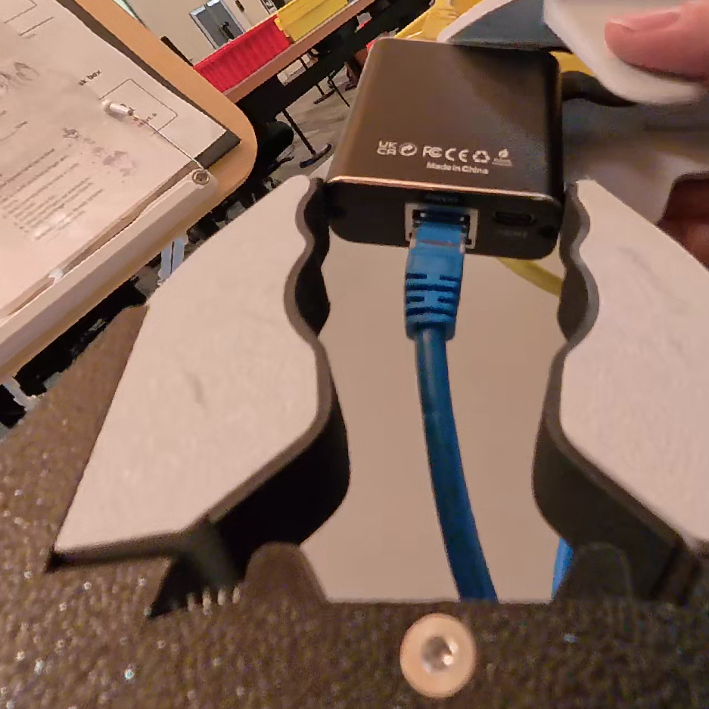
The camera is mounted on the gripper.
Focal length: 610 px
In this image, which is closer: the surface at (604, 346) or the surface at (448, 123)?
=> surface at (604, 346)
Taking 200 millimetres as the threshold, is the surface at (371, 359) beyond it from the camera?
=> yes
How far back from the lens is the surface at (360, 373)? I need it in millimetres. Leave out the unit.
=> 334
How much distance separates the camera from the surface at (228, 240)? I need it in millimetres. Leave out the unit.
=> 107
In this picture, how far from the camera is the surface at (177, 233)? I need it in millimetres. Leave out the unit.
=> 451
How far is the surface at (604, 346) away from the surface at (448, 123)? I need it in millimetres. Leave out the unit.
=> 74
